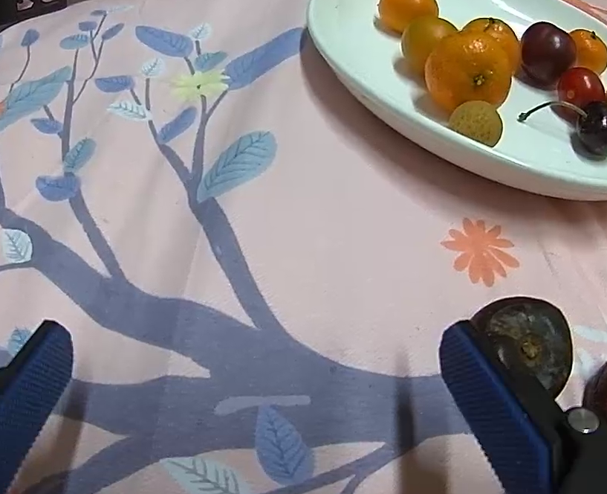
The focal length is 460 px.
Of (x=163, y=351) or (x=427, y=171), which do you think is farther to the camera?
(x=427, y=171)

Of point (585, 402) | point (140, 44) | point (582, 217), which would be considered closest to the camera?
point (585, 402)

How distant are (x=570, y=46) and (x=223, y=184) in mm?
229

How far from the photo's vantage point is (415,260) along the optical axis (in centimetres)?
17.8

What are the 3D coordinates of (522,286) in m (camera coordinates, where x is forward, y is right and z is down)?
(0.173, 0.090, 0.018)

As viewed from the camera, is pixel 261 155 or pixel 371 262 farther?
pixel 261 155

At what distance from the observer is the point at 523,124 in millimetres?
231

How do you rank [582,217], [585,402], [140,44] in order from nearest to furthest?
[585,402] < [582,217] < [140,44]

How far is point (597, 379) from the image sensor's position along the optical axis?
139 millimetres

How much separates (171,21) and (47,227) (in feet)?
0.623

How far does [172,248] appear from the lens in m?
0.173

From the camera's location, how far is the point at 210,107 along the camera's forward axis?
22.7 cm

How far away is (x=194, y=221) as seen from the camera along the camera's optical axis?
0.182 metres

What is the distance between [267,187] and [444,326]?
9.2 cm

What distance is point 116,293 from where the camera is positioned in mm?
160

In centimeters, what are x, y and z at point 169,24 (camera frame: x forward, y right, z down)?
(28.5, -9.3, -15.6)

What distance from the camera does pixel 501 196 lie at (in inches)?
7.93

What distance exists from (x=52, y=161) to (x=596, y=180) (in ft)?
0.827

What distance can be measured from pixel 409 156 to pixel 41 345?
176mm

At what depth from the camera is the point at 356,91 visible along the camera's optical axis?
0.207 meters

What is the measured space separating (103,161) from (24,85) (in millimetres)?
110

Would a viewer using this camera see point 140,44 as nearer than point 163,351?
No

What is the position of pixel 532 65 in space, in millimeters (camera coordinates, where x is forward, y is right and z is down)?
(244, 147, -108)
